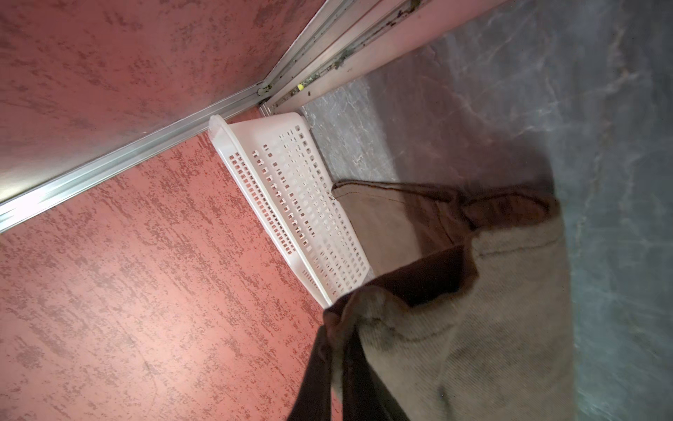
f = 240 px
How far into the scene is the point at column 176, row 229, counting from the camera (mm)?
approximately 501 millimetres
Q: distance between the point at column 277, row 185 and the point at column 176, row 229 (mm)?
approximately 342 millimetres
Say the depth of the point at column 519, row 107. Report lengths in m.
approximately 0.125 metres
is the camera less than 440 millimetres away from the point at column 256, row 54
yes
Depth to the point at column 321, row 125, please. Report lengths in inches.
approximately 12.0 inches
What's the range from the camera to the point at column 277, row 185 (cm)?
approximately 29.2 centimetres
